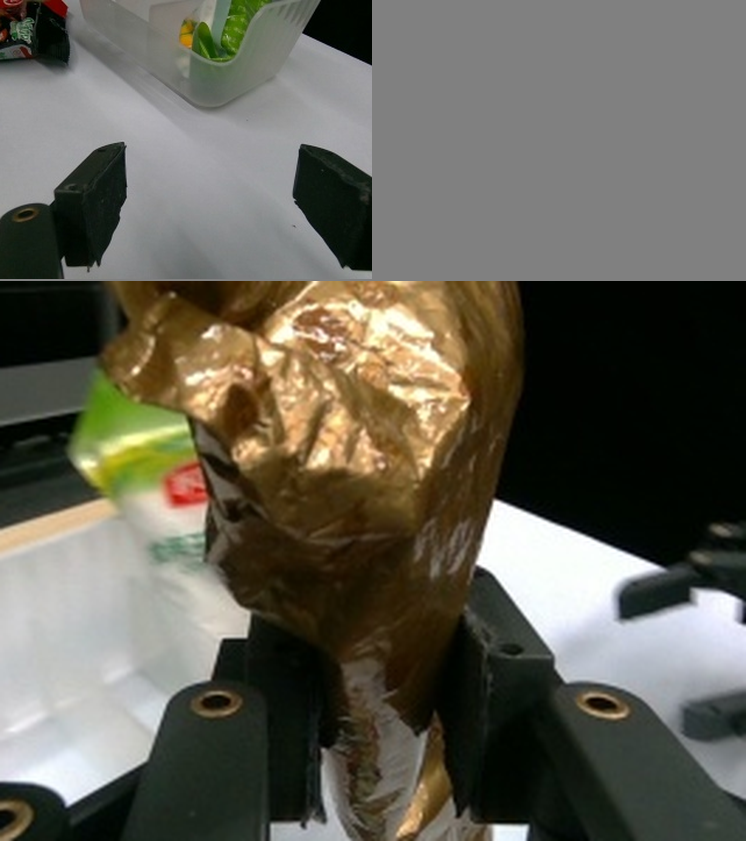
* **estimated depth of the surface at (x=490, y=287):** 7.3 centimeters
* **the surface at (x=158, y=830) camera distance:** 5.0 centimeters
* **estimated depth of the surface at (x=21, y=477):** 180.8 centimeters
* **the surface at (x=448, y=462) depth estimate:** 6.3 centimeters
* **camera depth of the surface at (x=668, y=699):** 38.4 centimeters
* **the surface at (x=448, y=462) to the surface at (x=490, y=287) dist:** 2.4 centimeters
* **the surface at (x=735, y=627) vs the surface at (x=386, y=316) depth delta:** 40.1 centimeters
